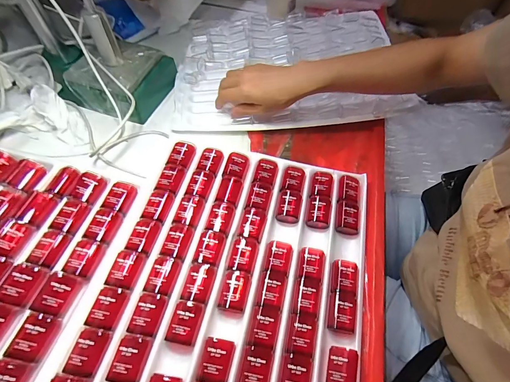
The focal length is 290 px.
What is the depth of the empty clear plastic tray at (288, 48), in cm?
53.5
